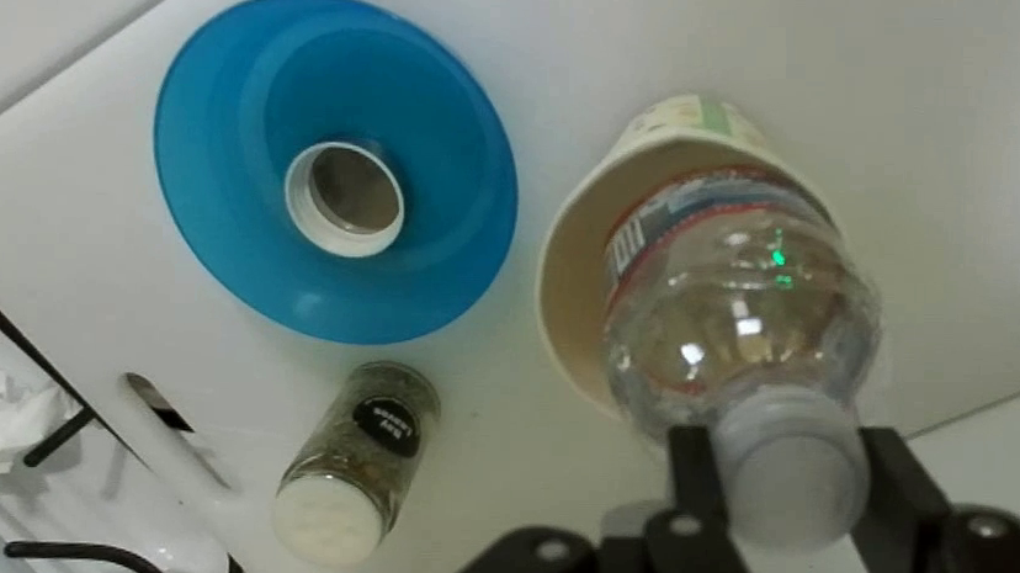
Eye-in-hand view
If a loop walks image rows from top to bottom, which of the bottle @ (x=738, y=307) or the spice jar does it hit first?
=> the bottle
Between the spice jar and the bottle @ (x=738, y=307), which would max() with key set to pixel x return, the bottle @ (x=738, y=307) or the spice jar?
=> the bottle
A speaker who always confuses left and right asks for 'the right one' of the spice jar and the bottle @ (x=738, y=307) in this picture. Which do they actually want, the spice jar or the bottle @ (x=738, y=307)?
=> the spice jar
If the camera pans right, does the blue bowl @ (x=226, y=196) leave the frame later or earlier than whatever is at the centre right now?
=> earlier
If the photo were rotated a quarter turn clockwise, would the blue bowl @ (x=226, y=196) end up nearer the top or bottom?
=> top
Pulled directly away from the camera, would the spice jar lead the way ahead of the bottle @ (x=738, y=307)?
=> yes
